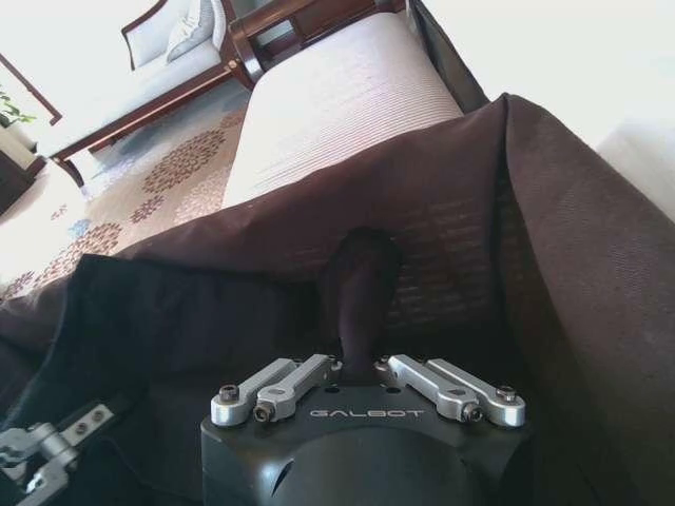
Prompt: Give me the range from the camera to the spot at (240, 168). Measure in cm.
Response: 88.1 centimeters.

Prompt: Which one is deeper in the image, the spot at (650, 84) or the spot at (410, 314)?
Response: The spot at (410, 314).

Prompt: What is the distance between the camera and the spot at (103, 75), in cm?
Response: 314.2 centimeters.

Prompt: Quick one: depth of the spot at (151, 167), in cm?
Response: 259.3 centimeters.

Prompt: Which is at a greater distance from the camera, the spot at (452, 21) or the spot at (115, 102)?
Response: The spot at (115, 102).

